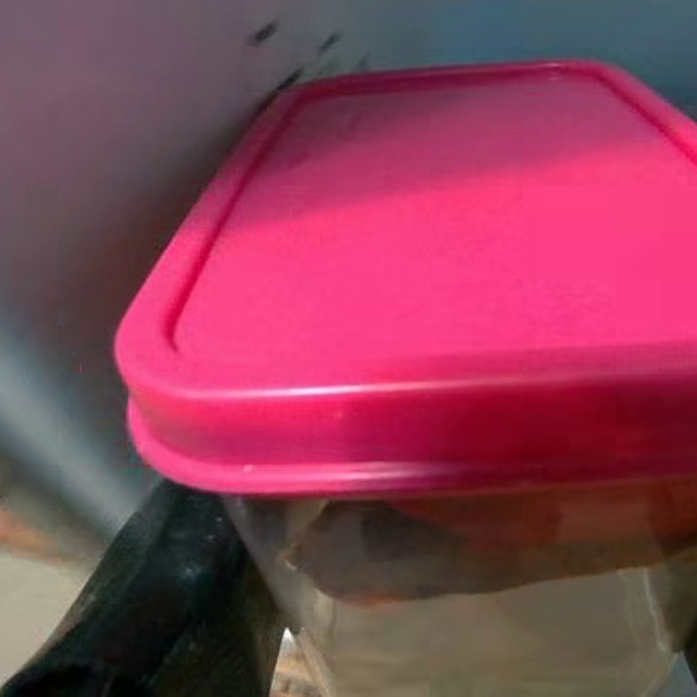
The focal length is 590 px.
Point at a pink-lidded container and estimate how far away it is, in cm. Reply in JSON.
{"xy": [490, 340], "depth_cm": 5.2}
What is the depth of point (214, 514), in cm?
6.2
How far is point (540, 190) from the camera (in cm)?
7.0
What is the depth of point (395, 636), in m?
0.071
